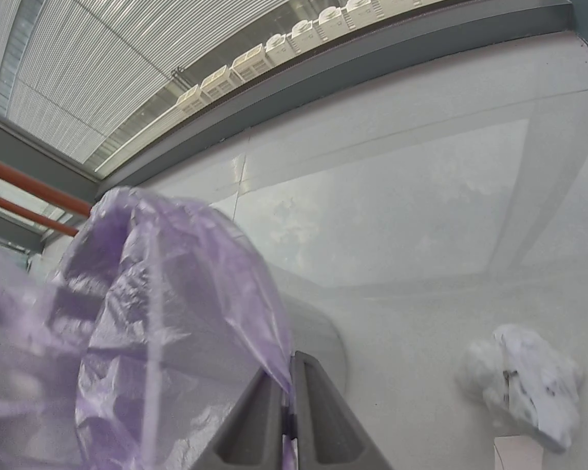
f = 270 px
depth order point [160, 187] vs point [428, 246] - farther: Point [160, 187]
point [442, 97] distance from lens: 31.7 cm
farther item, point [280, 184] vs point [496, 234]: Point [280, 184]
